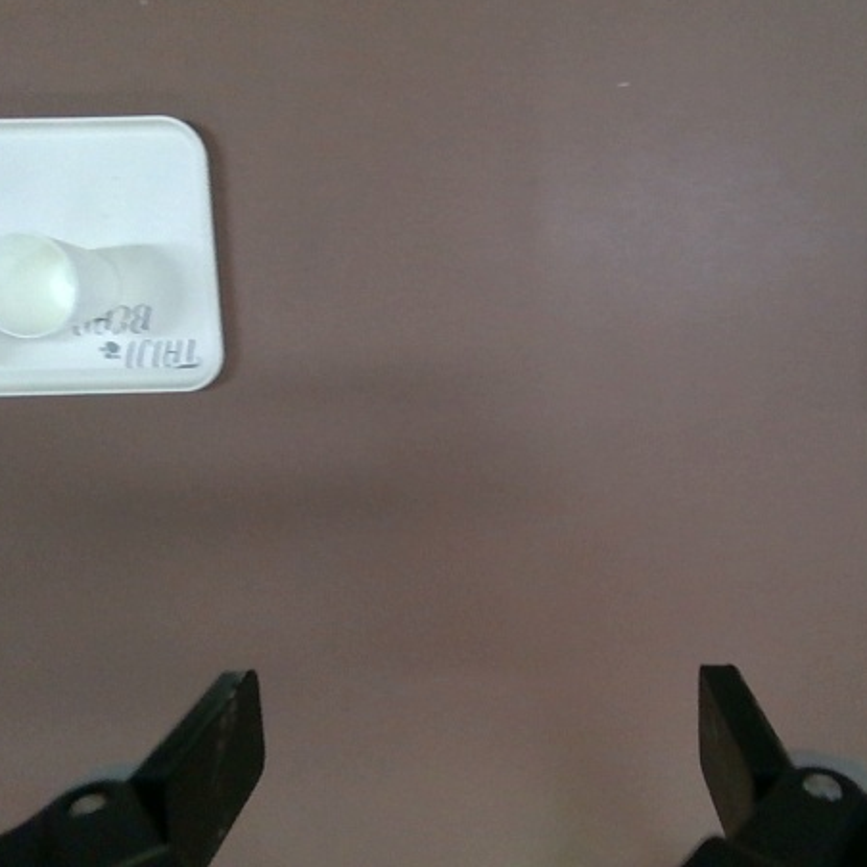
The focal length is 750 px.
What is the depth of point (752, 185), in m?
0.607
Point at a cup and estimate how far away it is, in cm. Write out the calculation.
Location: (22, 284)
Endpoints: (44, 236), (44, 336)
Apparent size = 336 - 236 = 100 px
Real size ≈ 7.6 cm
Distance from the camera = focal length * real size / apparent size = 750 * 7.6 / 100 = 57.0 cm
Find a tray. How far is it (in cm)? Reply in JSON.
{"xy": [135, 196], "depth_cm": 60.0}
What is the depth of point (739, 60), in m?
0.591
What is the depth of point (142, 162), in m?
0.595
